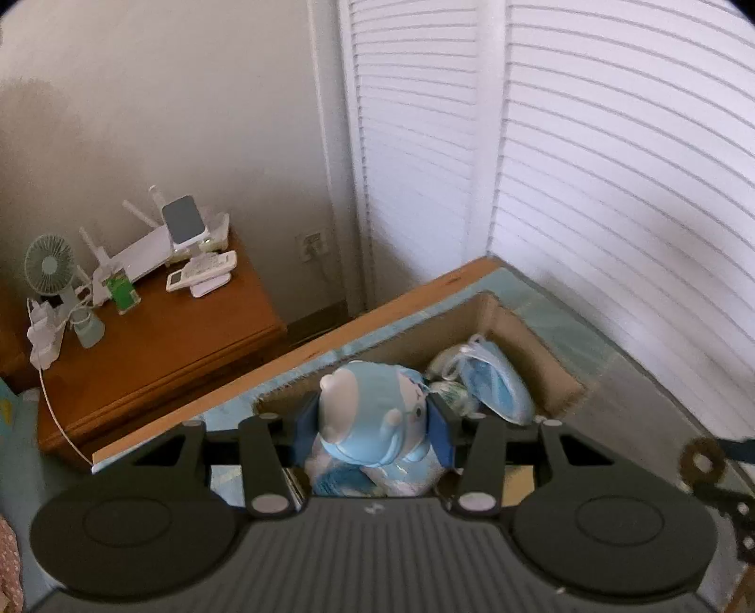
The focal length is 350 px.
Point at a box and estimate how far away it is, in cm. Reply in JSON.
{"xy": [413, 348], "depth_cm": 30.2}
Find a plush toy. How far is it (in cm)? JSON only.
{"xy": [373, 407], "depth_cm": 13.3}
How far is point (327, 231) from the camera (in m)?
0.951
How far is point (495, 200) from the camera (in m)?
0.442
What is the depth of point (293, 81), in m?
0.645
